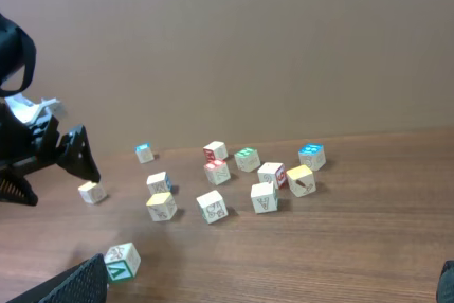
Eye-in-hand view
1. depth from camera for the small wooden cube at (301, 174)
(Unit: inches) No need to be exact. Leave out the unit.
19
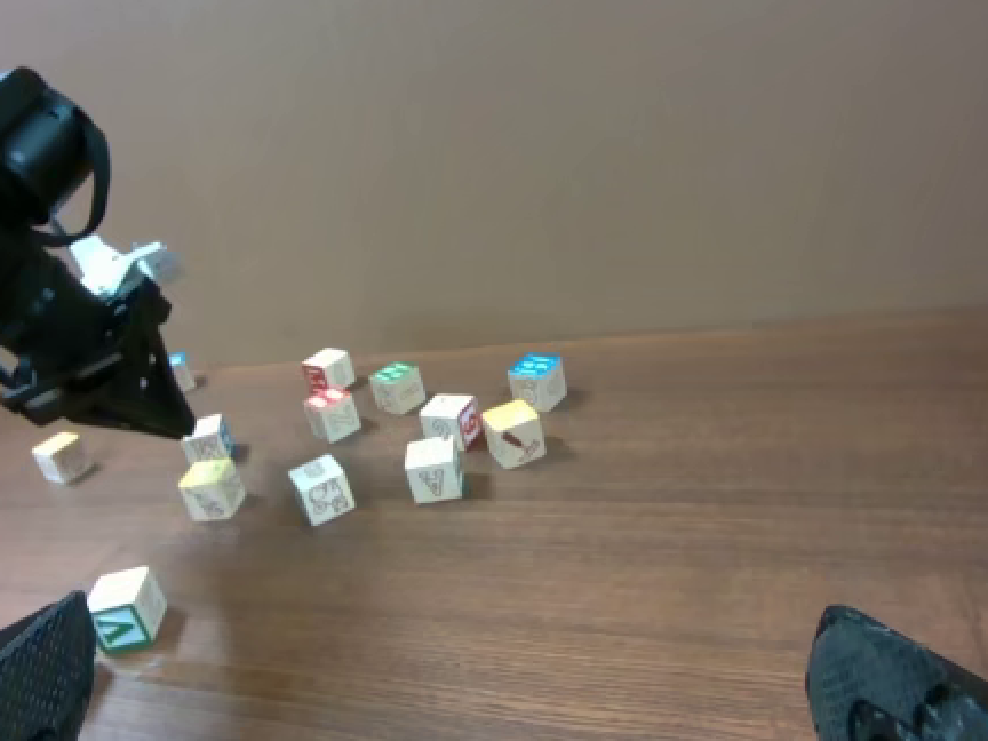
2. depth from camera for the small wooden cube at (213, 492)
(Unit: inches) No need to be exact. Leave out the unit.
19
